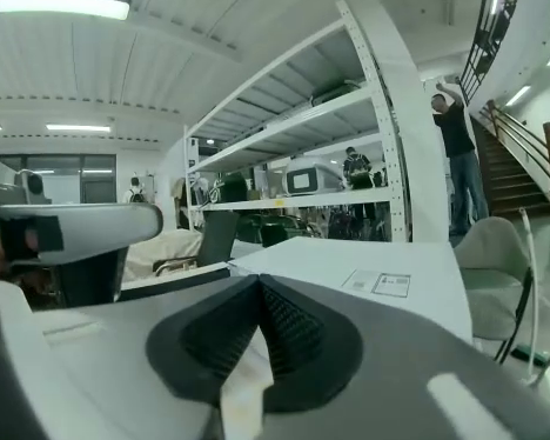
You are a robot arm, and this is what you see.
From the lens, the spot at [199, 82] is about 2.01 meters away.
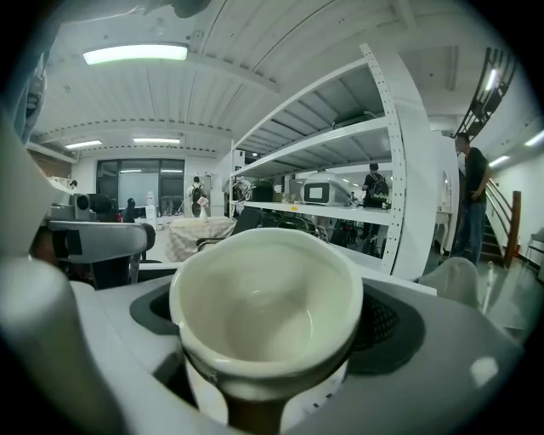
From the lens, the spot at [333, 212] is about 0.62 meters away.
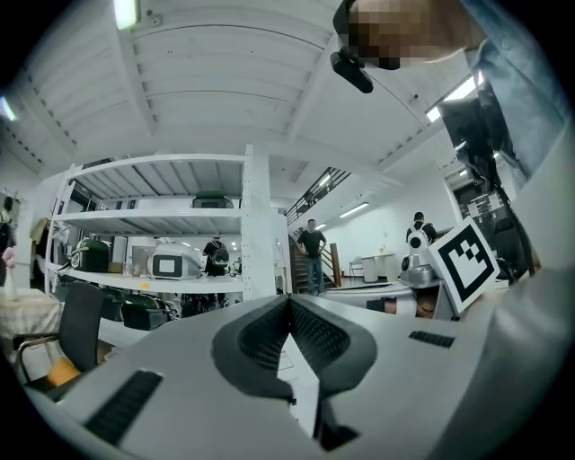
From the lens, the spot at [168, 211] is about 0.63 meters away.
